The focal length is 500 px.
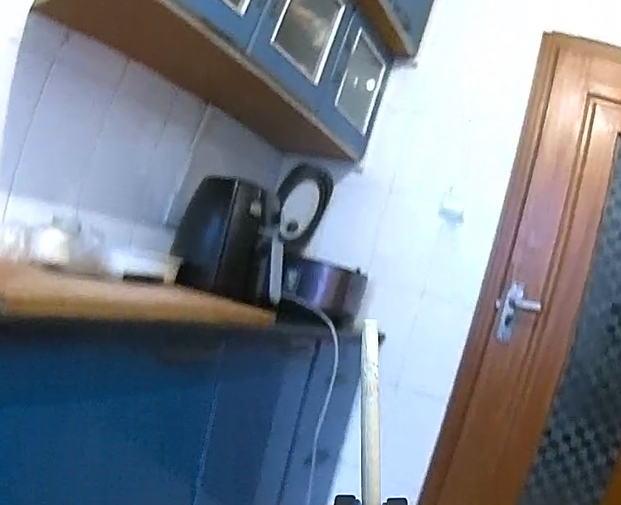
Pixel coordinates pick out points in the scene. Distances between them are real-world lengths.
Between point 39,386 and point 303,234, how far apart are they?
3.844 feet

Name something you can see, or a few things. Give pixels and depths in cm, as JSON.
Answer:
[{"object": "wooden door", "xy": [598, 312], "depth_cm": 126.9}, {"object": "pale wooden chopstick", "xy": [371, 410], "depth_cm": 13.0}]

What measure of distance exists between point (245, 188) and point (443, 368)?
79.5 cm

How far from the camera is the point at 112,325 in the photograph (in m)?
0.62

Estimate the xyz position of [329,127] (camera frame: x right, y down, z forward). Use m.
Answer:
(0.048, -0.366, 1.425)

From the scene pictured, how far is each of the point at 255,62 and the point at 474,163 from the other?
2.590 ft

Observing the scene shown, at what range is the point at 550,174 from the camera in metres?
1.39

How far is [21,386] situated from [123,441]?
218 mm

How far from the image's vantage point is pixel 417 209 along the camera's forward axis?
1574mm

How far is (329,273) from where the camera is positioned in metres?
1.40

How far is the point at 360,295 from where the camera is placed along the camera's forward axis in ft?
4.88

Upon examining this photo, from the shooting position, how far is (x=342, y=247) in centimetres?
165.8

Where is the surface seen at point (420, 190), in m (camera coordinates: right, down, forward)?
(0.345, -0.207, 1.581)

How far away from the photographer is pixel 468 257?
147.7cm

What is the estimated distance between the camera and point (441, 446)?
137.8 centimetres

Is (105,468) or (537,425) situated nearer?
(105,468)

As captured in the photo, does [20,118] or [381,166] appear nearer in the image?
[20,118]

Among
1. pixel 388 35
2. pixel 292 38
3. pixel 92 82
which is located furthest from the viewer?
pixel 388 35
